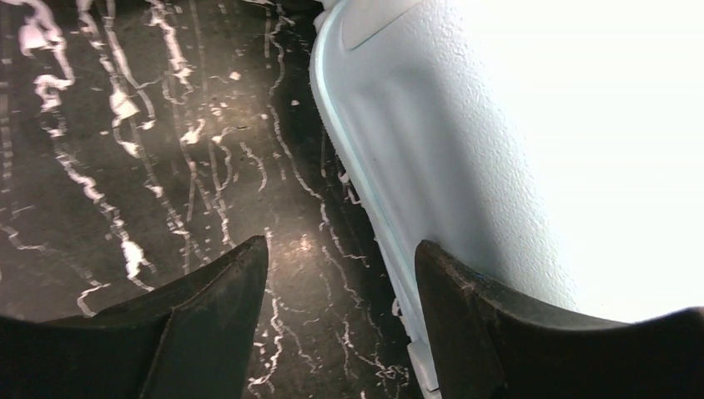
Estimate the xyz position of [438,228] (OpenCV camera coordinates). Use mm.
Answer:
(33, 11, 139)

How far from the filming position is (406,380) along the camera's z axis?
1.184ft

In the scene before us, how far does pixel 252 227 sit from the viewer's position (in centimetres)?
28.9

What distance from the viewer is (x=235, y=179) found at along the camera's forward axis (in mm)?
279

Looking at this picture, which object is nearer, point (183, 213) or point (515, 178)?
point (515, 178)

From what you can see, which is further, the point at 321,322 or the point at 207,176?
the point at 321,322

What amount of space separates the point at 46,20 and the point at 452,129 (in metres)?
0.270

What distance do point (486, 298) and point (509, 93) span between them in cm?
6.3

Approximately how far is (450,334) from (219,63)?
0.247 m

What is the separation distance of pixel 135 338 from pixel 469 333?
0.239 feet

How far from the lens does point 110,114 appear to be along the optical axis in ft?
0.805

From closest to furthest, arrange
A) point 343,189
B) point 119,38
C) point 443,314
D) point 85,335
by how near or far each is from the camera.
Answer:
point 85,335
point 443,314
point 119,38
point 343,189

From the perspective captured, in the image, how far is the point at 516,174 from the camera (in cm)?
11.6

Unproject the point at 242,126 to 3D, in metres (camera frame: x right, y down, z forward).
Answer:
(-0.084, -0.056, 0.276)

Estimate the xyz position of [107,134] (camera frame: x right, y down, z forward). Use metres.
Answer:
(-0.171, -0.045, 0.247)

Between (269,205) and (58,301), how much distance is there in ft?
0.536

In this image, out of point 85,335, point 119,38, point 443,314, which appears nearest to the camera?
point 85,335

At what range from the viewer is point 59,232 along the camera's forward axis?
0.245m

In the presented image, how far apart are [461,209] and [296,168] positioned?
7.45 inches

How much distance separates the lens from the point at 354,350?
13.21 inches

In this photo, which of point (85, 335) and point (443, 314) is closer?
point (85, 335)

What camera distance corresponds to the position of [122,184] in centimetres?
25.4

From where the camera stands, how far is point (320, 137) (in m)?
0.298
